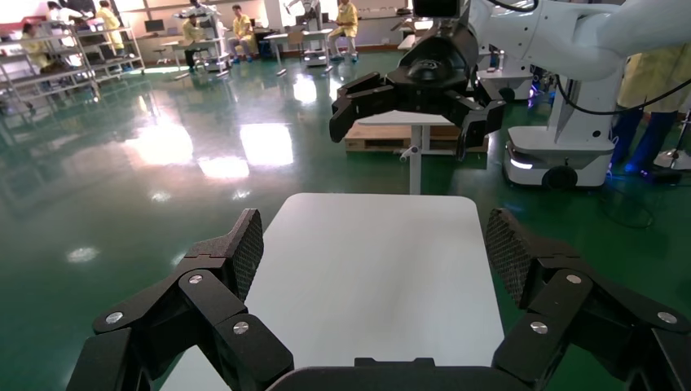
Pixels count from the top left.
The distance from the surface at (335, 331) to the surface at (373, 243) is 27.9 centimetres.
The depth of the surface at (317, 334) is 66.6 centimetres.
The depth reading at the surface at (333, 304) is 72.9 centimetres.
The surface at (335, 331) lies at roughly 67.0 centimetres from the camera.
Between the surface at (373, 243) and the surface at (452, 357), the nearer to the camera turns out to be the surface at (452, 357).
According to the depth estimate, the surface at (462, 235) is 91.9 centimetres from the camera.
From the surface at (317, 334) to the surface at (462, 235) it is 46.5 centimetres.
